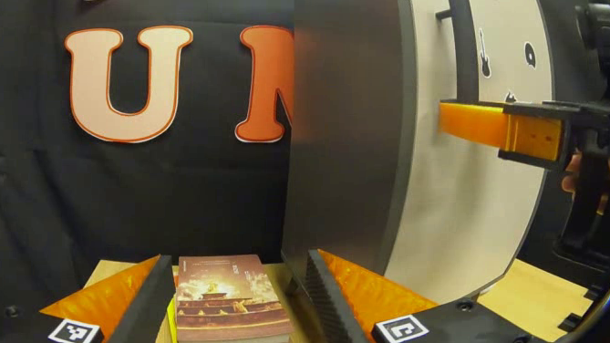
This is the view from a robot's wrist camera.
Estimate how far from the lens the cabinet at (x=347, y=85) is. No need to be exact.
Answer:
roughly 14 inches
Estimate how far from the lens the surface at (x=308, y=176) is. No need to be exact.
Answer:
roughly 20 inches
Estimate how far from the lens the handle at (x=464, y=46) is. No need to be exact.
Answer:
roughly 9 inches
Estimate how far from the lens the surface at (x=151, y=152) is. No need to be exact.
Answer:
roughly 24 inches
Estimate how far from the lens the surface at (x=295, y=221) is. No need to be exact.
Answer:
roughly 22 inches
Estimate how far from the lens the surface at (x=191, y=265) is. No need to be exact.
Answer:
roughly 21 inches
